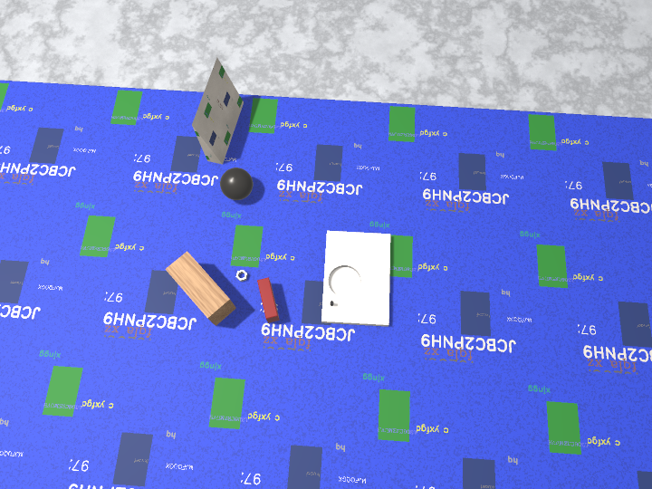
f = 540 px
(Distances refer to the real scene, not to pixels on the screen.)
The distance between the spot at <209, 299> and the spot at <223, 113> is 10.3 in.
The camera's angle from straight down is 19°.
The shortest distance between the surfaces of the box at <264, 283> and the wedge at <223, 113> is 7.3 in.
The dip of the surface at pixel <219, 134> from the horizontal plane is 77°.
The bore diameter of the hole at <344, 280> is 1.7 in.
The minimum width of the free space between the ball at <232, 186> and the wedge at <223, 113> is 1.1 in.
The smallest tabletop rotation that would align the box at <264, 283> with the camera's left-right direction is 75°.
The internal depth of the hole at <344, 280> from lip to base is 0.3 in.
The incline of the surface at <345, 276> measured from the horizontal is 0°.
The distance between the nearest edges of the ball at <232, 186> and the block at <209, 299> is 3.7 in.
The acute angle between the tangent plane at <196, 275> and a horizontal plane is 0°.
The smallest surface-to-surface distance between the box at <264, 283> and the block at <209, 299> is 1.4 in.
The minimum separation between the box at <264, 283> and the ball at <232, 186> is 4.6 in.
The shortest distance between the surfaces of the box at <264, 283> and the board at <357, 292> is 2.1 in.
